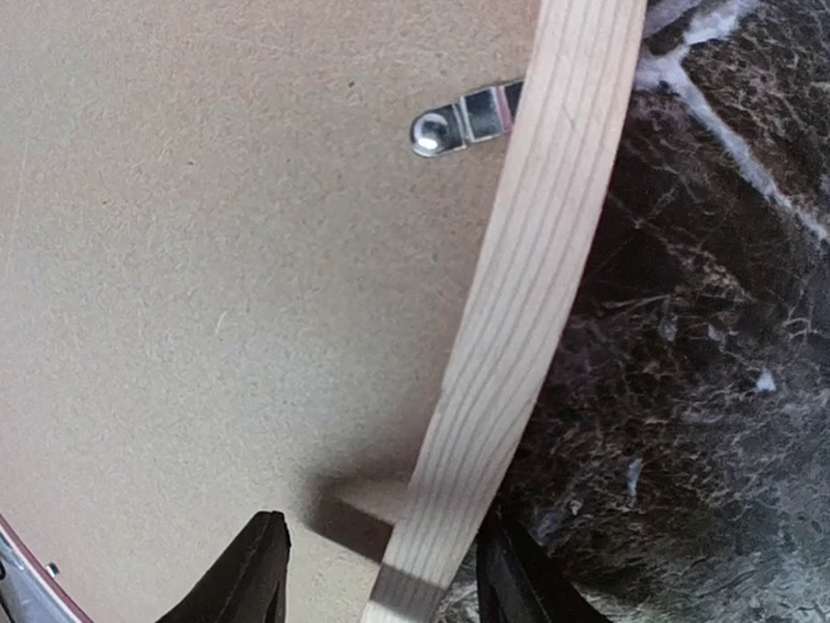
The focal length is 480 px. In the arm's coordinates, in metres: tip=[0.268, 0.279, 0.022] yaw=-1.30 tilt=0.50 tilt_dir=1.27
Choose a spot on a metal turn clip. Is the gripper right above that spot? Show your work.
Metal turn clip: at (482, 115)
Spot straight below the gripper: (389, 525)
Error right in the picture ≈ 0.018 m
Error up in the picture ≈ 0.082 m
Picture right, in the arm's axes = (cos(yaw), sin(yaw)) = (cos(-1.30), sin(-1.30)) = (0.267, -0.964)
Picture up, in the arm's axes = (-sin(yaw), cos(yaw)) = (0.964, 0.267)
Move = error right × picture right + error up × picture up = 0.018 × (0.267, -0.964) + 0.082 × (0.964, 0.267) = (0.084, 0.005) m
Target = tip + move = (0.268, 0.279) + (0.084, 0.005) = (0.352, 0.284) m
Length of the move = √(0.084² + 0.005²) = 0.084 m
Lined up (within 0.02 m)? 0.084 ≥ 0.02, so no
